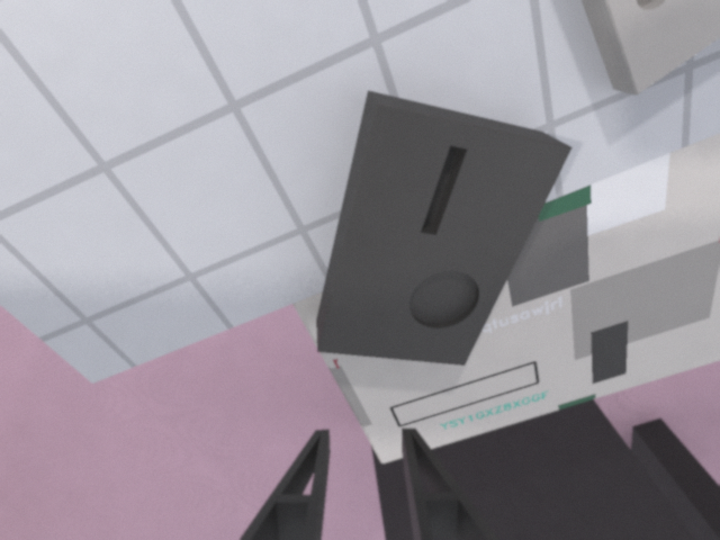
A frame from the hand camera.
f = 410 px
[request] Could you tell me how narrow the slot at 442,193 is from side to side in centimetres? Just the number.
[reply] 0.7
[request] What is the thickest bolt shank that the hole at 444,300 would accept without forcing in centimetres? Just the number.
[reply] 3.1
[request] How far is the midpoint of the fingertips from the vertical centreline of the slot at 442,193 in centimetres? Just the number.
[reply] 5.6
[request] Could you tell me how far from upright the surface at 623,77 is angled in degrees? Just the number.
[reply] 0
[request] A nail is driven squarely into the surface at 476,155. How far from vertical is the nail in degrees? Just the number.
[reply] 0
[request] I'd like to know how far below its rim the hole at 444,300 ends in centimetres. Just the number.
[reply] 0.4
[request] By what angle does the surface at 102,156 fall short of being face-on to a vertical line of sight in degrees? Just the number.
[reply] 0
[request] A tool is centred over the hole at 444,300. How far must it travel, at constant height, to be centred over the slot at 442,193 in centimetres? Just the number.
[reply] 5.0
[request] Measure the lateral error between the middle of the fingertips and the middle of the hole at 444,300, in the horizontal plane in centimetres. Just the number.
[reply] 4.3
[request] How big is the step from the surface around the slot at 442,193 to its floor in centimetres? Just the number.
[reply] 0.7
